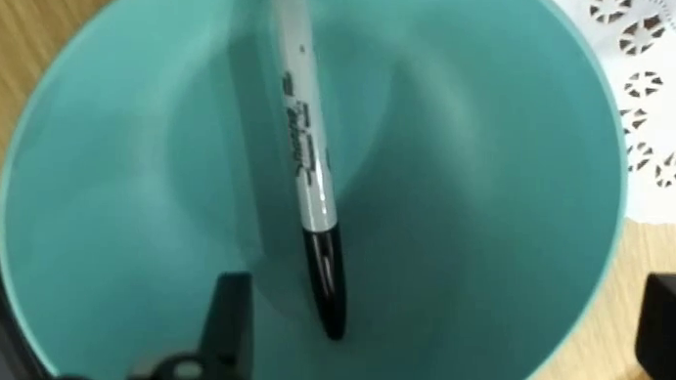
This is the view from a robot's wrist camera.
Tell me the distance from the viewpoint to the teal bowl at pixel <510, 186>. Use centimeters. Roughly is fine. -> 23
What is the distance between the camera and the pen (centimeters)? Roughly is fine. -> 22
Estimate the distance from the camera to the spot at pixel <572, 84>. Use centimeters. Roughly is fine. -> 19
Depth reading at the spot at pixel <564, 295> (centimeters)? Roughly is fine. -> 22
